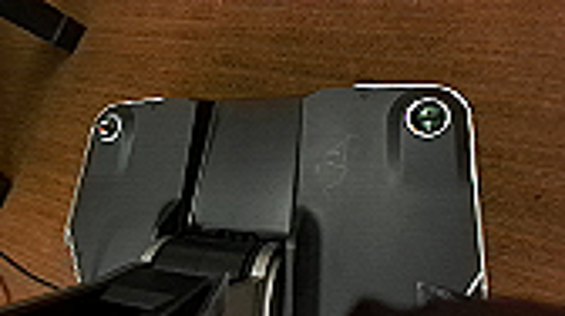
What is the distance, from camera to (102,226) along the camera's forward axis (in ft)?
1.713

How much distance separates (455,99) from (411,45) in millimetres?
337

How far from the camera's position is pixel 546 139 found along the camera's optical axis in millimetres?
577

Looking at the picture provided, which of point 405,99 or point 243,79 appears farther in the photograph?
point 243,79

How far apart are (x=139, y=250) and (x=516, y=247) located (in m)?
0.661

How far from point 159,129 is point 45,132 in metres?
0.719

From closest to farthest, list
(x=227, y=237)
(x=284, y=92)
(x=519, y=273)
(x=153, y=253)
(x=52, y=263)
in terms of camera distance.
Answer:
(x=153, y=253) → (x=227, y=237) → (x=519, y=273) → (x=284, y=92) → (x=52, y=263)

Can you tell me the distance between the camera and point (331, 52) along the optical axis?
73.9cm

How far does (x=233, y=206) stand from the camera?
1.621ft

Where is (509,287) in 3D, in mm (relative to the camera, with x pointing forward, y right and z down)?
(549, 413, 236)

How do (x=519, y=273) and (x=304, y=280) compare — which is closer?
(x=304, y=280)

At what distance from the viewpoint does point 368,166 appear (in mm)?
420

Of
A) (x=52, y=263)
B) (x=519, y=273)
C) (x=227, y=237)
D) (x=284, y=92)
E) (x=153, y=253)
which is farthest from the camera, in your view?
(x=52, y=263)

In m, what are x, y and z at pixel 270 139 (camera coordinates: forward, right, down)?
(0.518, -0.019, -0.031)

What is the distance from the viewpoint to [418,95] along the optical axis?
0.418m

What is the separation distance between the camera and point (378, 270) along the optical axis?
0.388 metres

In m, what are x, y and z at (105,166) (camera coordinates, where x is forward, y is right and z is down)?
(0.552, -0.319, 0.016)

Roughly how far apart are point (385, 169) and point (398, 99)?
0.103 metres

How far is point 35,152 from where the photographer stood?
988mm

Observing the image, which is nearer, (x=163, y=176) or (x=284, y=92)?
(x=163, y=176)

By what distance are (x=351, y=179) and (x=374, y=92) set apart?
0.433ft

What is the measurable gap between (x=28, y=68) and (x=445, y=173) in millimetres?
1356

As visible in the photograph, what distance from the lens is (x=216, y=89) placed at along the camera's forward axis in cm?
81.3
